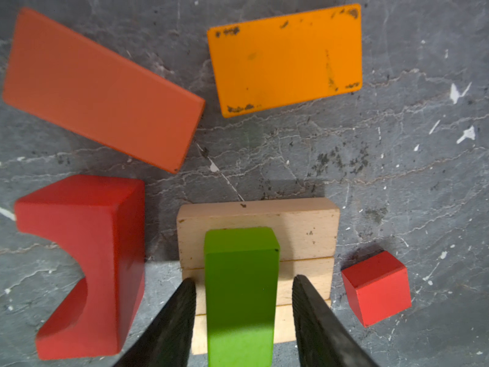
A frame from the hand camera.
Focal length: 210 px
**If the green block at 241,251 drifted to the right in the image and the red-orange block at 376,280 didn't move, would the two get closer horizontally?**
yes

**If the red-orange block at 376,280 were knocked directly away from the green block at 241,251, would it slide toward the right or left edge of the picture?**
right

